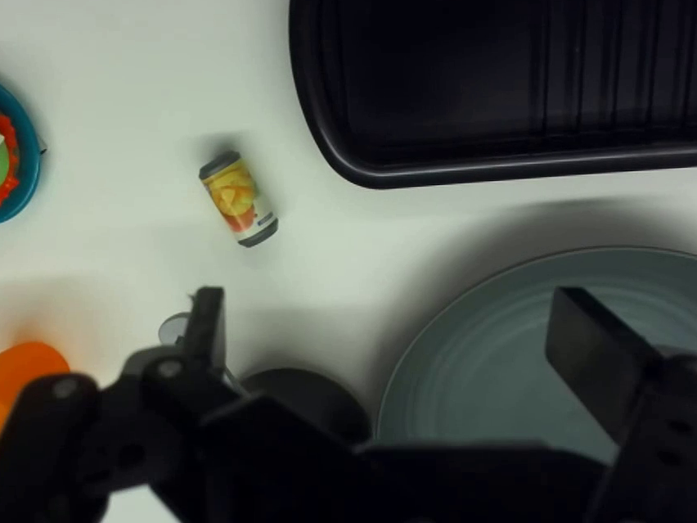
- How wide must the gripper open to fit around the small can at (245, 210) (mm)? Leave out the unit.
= 25
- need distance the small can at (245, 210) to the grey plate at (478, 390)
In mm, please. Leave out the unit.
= 187
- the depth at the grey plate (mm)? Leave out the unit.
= 378
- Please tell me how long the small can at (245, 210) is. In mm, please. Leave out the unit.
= 54
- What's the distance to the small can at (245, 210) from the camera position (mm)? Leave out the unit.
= 342
